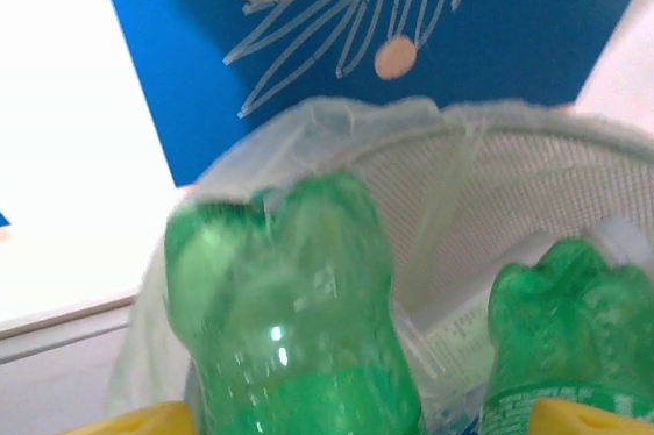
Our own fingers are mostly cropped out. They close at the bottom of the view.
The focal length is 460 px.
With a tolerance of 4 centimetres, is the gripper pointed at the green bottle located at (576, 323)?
no

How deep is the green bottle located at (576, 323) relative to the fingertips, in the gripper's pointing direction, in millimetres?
Around 63 millimetres forward.

